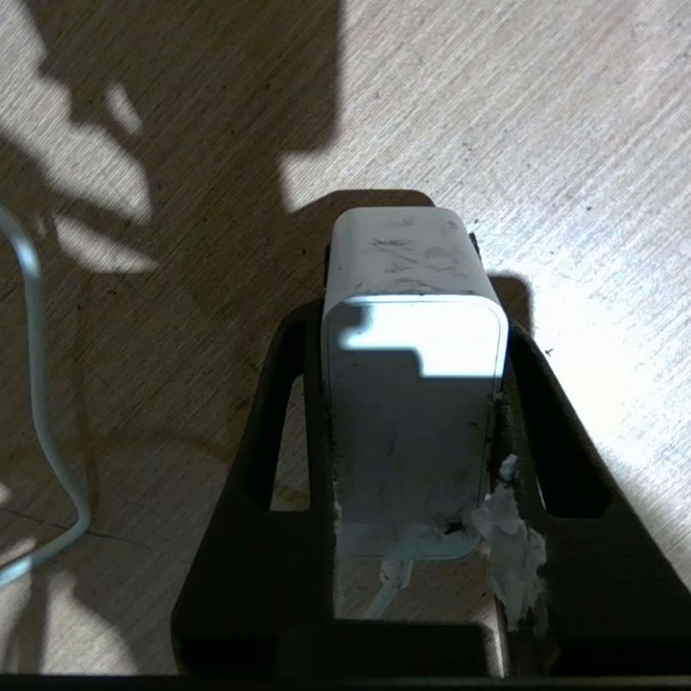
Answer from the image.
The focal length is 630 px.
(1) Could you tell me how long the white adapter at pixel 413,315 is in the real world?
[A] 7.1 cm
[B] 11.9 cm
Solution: [A]
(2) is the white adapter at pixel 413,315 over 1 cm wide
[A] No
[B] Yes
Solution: [B]
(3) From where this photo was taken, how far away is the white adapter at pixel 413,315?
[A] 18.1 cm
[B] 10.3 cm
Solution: [B]
